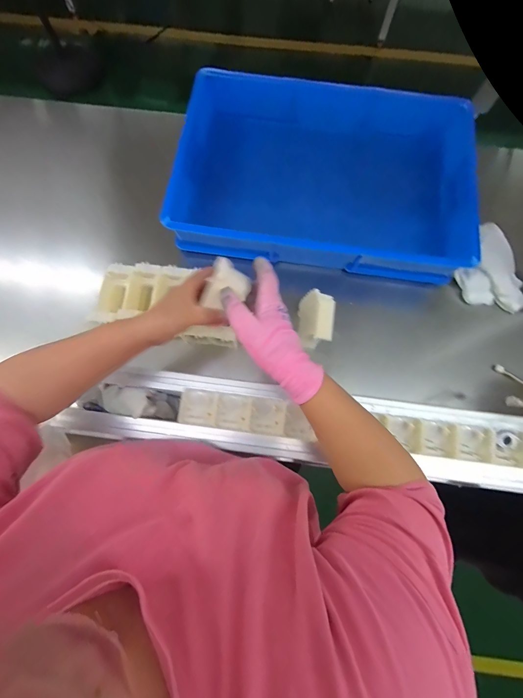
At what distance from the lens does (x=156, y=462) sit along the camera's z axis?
30.9 centimetres

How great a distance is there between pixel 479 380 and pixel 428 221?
0.461 m

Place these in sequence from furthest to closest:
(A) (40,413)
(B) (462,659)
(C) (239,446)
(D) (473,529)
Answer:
1. (D) (473,529)
2. (C) (239,446)
3. (A) (40,413)
4. (B) (462,659)

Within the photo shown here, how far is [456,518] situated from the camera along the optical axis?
0.761 m

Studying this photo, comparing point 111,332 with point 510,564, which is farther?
point 510,564

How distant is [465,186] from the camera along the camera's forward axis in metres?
0.618

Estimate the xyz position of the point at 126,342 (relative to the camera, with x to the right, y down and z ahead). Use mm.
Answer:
(-162, -8, 349)

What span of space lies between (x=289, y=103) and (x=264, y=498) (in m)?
0.799

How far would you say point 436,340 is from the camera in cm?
82.3

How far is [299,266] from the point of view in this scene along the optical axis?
25.06 inches

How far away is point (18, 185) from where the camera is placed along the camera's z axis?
1138 mm

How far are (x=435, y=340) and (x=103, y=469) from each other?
0.851 m

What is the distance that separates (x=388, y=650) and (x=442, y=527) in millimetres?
154

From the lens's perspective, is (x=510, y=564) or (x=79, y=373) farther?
(x=510, y=564)

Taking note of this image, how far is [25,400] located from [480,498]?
3.193 feet

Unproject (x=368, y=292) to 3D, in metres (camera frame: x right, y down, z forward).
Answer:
(0.256, -0.134, 0.697)

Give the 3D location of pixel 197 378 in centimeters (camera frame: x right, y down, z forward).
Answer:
(-9.9, 4.6, 45.0)

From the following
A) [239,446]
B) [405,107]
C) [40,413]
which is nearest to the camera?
[40,413]

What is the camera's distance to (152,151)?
4.076 ft

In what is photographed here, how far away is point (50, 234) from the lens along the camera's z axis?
1362mm

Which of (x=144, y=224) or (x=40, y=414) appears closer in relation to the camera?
(x=40, y=414)

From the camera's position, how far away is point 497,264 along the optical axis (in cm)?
61.8

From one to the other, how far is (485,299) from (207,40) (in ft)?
8.679
